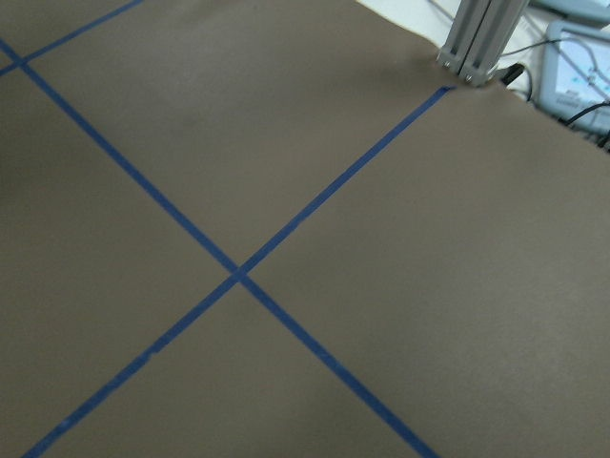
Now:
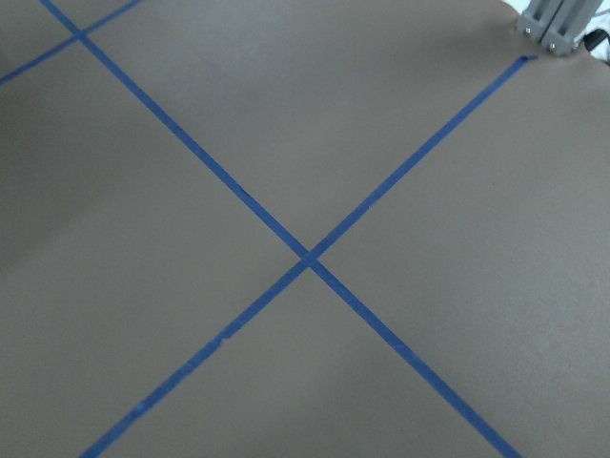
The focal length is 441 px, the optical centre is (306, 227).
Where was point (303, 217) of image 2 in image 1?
[234, 234]
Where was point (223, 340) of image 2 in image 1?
[151, 354]
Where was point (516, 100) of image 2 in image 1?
[436, 126]
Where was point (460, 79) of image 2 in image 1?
[386, 107]
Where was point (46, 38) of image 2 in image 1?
out of view
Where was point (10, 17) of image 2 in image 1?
out of view
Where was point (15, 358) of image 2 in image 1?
out of view
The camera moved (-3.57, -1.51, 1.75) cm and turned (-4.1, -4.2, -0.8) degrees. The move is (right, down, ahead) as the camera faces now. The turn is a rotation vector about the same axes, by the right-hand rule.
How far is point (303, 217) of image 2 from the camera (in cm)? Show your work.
Same point in image 1: (234, 234)
Lens distortion: small
Corrected for the turn = (234, 234) rotated by (4.1, 4.2, 0.8) degrees = (267, 202)
Disparity in x = 267 − 303 = -36 px
Pixels from centre = 267 − 306 = -39 px
Depth = (focal length × move right − pixels from centre × move ahead) / disparity = (441 × (-3.57) − (-39) × 1.75) / (-36) = (-1574.37 − (-68.25)) / (-36) = -1506.12 / (-36) = 41.8 cm
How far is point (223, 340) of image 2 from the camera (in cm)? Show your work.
Same point in image 1: (151, 354)
Lens distortion: small
Corrected for the turn = (151, 354) rotated by (4.1, 4.2, 0.8) degrees = (187, 316)
Disparity in x = 187 − 223 = -36 px
Pixels from centre = 187 − 306 = -119 px
Depth = (focal length × move right − pixels from centre × move ahead) / disparity = (441 × (-3.57) − (-119) × 1.75) / (-36) = (-1574.37 − (-208.25)) / (-36) = -1366.12 / (-36) = 37.9 cm
